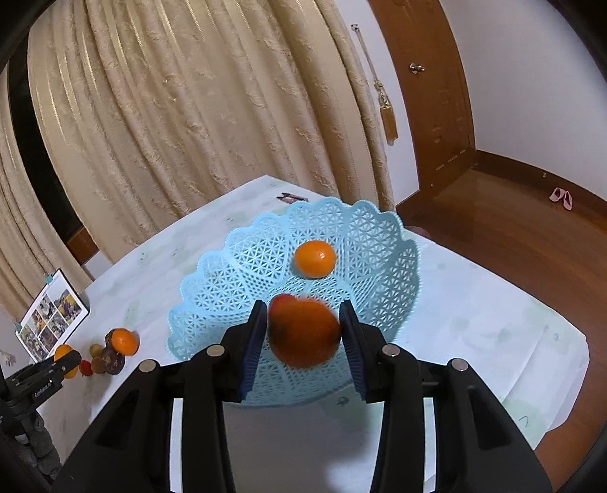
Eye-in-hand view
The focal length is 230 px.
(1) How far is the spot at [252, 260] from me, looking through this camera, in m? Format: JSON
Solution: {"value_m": 0.261}
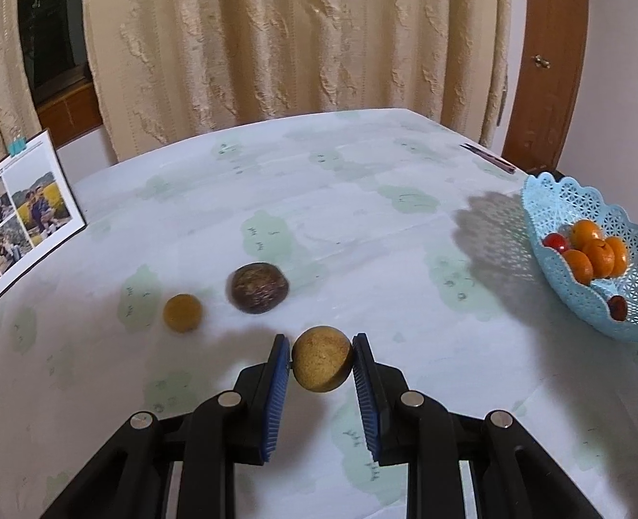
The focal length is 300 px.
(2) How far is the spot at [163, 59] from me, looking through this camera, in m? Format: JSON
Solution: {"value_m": 0.432}
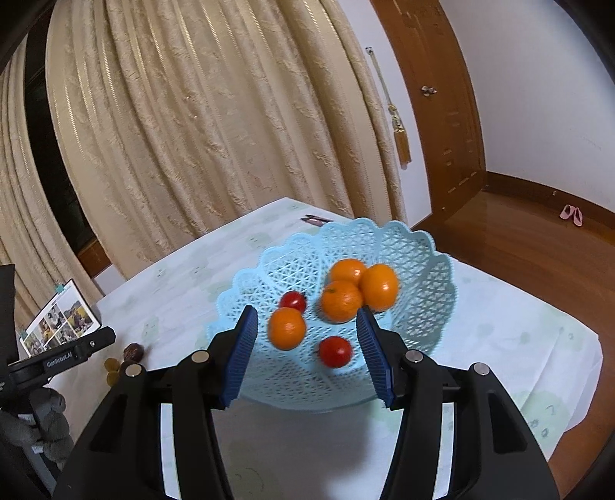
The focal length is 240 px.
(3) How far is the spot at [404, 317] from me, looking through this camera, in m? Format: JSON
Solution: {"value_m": 0.187}
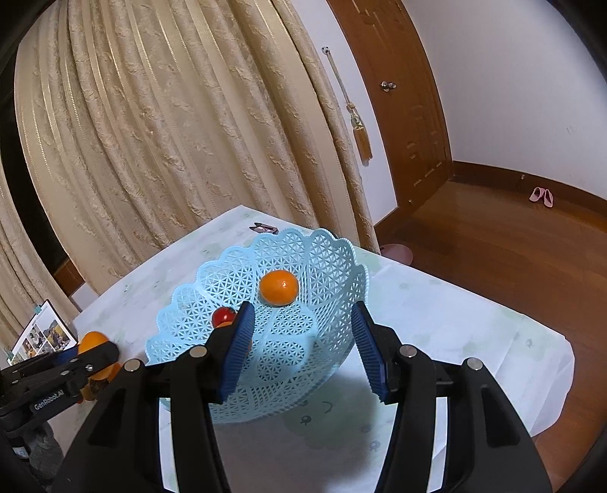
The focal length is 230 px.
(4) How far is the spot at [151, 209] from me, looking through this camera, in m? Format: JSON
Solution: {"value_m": 0.624}
